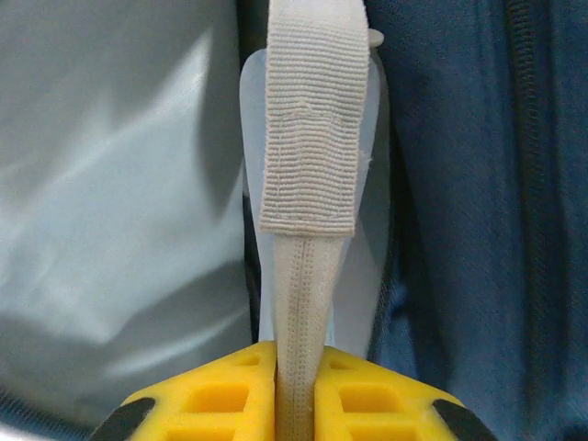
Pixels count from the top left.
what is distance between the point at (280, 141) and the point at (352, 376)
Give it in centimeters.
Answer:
4.8 cm
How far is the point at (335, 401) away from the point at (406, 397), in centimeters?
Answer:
1.3 cm
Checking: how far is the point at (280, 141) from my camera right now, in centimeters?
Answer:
6.6 cm
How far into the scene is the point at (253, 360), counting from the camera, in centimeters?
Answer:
8.1 cm
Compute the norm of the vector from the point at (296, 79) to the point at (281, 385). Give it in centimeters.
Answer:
5.8 cm
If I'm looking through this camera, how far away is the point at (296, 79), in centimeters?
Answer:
6.6 cm
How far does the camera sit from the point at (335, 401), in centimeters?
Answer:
6.3 cm
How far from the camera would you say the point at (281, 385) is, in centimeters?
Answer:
7.0 cm
